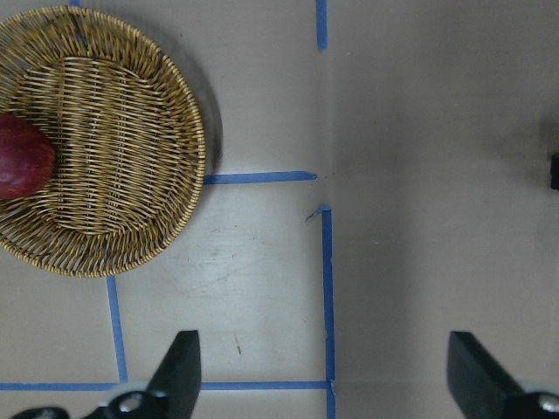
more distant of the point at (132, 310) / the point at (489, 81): the point at (132, 310)
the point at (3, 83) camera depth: 39.7 cm
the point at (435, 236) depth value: 42.3 cm
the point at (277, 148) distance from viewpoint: 41.1 cm
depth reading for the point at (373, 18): 38.1 cm
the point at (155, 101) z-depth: 39.9 cm
